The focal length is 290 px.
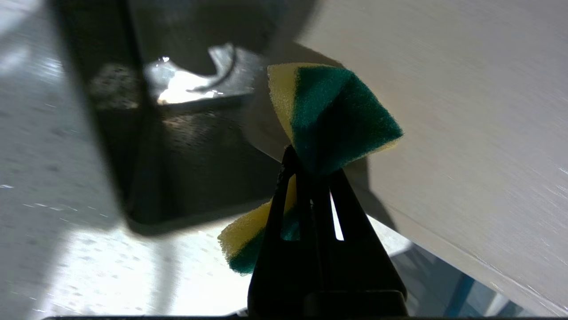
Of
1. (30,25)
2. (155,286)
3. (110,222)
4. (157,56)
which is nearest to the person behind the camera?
(30,25)

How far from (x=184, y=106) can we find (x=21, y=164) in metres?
0.231

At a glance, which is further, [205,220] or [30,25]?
[205,220]

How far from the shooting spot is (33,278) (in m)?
0.161

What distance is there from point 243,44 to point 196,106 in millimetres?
98

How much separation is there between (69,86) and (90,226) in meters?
0.078

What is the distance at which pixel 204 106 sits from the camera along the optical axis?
0.366m

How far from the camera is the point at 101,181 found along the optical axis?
15.3cm

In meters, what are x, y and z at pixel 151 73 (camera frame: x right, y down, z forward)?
(-0.151, -0.105, 0.330)

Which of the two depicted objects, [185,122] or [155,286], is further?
[185,122]

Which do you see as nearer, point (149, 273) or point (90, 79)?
point (90, 79)

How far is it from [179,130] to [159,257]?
170mm

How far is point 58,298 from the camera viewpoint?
17.2cm

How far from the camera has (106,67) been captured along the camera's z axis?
0.188 metres

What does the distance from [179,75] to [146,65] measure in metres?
0.037

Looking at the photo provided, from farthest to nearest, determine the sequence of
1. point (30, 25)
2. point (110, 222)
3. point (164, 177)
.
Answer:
1. point (164, 177)
2. point (110, 222)
3. point (30, 25)

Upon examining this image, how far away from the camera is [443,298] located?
60.2 cm

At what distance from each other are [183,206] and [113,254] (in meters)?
0.054

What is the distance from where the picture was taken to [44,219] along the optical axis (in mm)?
151

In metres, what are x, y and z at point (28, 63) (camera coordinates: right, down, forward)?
(-0.110, -0.043, 0.124)

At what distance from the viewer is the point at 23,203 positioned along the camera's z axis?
0.473 ft

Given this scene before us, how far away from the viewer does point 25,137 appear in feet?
0.437

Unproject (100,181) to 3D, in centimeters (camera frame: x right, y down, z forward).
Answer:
(-9.8, 0.9, 15.3)
